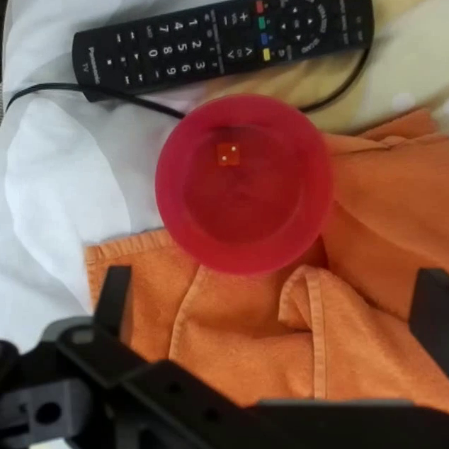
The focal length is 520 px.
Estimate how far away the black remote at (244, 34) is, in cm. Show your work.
Actual size ≈ 21.3 cm
Endpoints: (74, 69), (372, 8)
Size in the image = sqrt((372 - 74)^2 + (69 - 8)^2) = 304 px
Distance = focal length * actual size / size in the image = 520 * 21.3 / 304 = 36.4 cm
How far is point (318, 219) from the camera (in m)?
0.35
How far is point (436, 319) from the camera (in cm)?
14.5
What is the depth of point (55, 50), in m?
0.39
